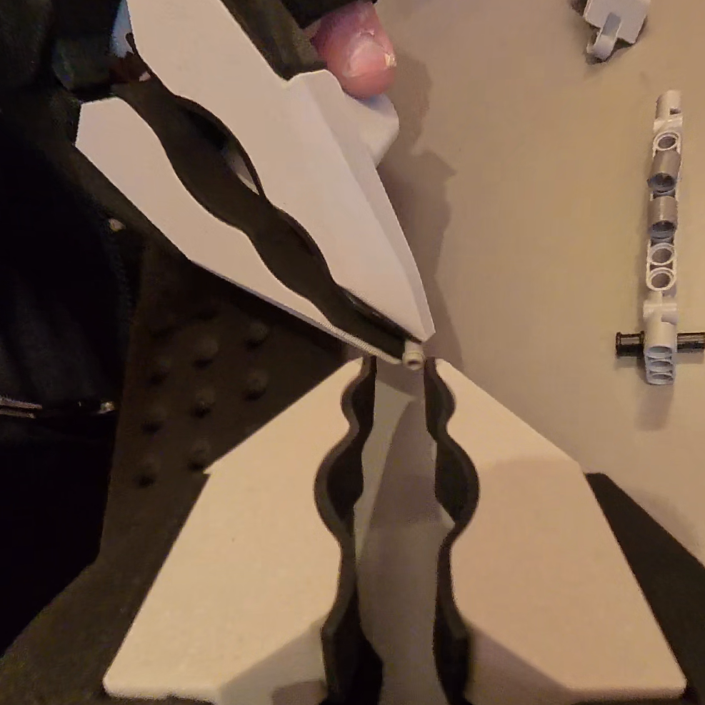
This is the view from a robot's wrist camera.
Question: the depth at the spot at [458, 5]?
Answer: 29.4 cm

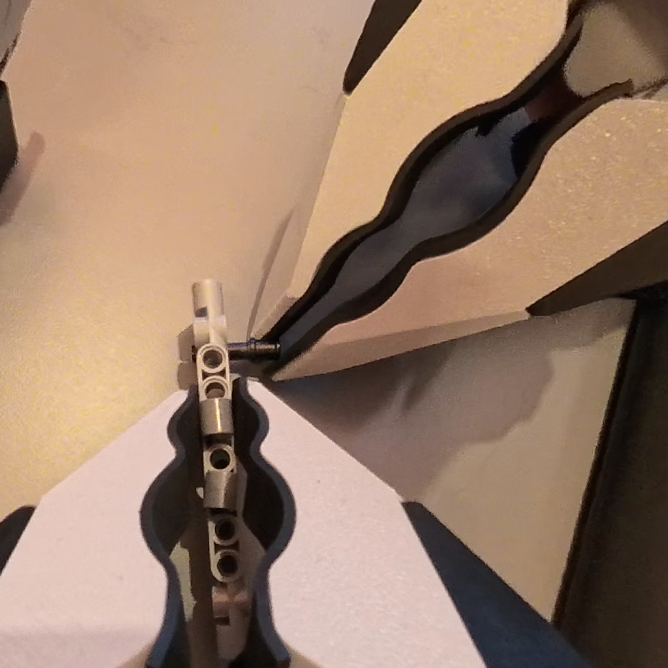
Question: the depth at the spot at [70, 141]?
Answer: 16.8 cm

